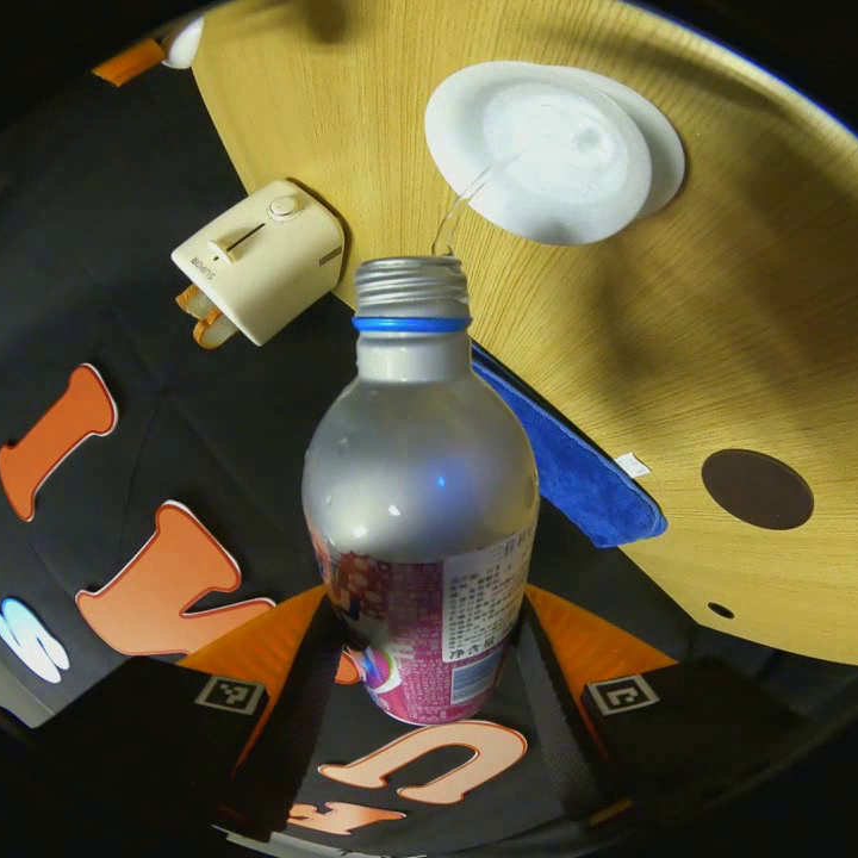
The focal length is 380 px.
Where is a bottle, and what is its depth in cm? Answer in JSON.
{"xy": [418, 492], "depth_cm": 7.8}
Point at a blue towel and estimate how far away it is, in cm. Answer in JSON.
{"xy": [588, 486], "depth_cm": 39.9}
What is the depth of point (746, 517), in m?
0.236
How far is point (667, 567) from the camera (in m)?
0.445
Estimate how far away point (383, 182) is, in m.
0.261
